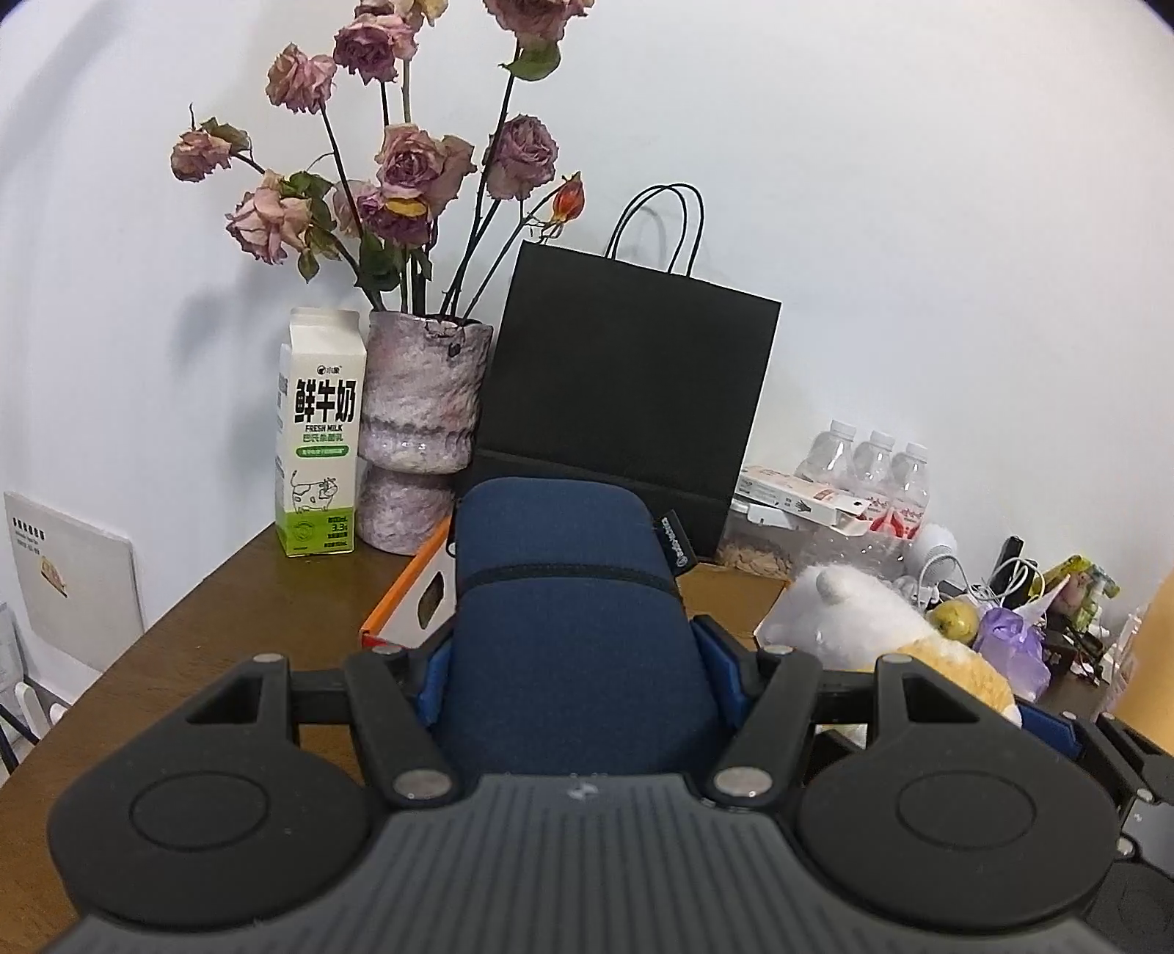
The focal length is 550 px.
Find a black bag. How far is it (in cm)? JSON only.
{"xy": [625, 376], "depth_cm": 49.3}
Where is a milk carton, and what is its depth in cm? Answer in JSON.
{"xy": [323, 356], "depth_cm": 43.3}
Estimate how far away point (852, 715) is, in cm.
9.0
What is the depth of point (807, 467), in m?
0.629
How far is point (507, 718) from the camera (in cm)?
10.0
